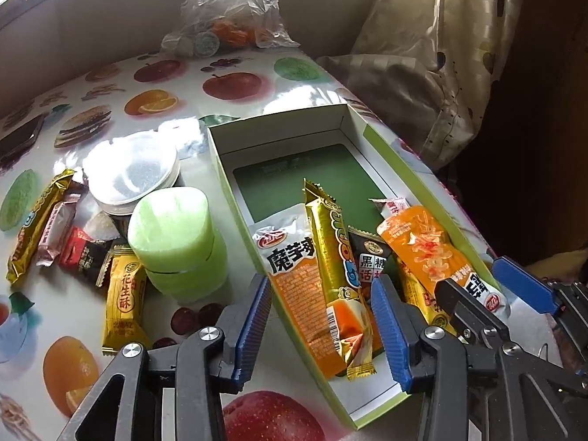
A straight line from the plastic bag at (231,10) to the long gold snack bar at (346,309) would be 441 millimeters long.
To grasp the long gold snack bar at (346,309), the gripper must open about 22 millimeters.
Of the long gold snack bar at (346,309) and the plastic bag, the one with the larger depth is the plastic bag.
